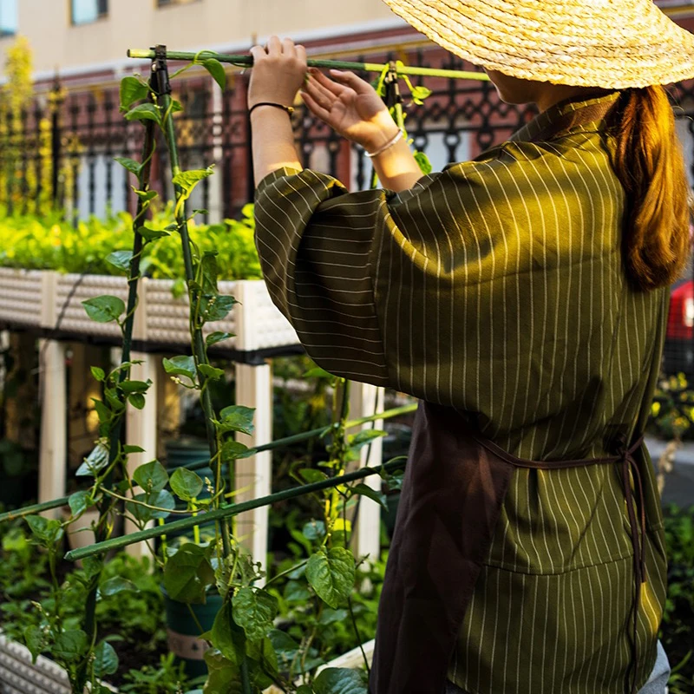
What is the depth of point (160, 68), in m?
1.506
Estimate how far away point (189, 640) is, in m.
2.586
